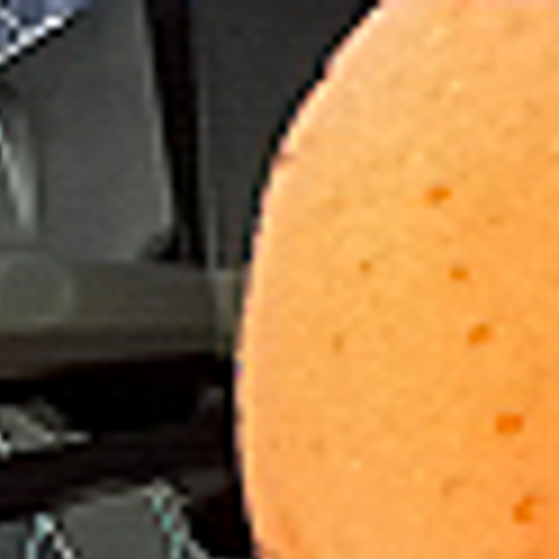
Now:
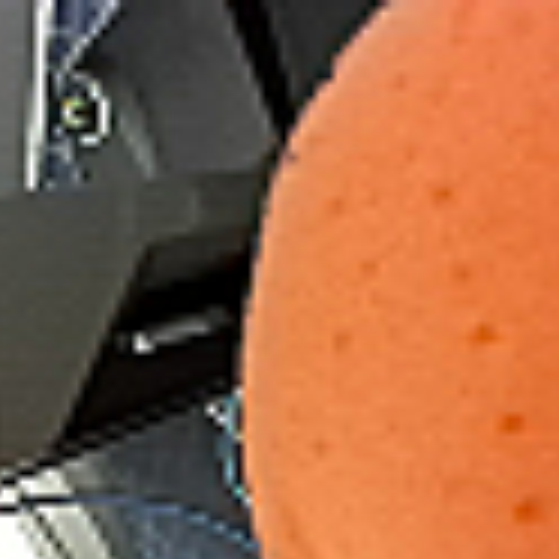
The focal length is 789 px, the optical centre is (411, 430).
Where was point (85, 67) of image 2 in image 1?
out of view
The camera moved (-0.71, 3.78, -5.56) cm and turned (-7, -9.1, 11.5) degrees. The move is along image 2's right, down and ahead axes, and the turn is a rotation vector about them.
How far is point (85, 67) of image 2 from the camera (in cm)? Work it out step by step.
Match in image 1: out of view, so can't triangulate
Depth ≈ 66.9 cm
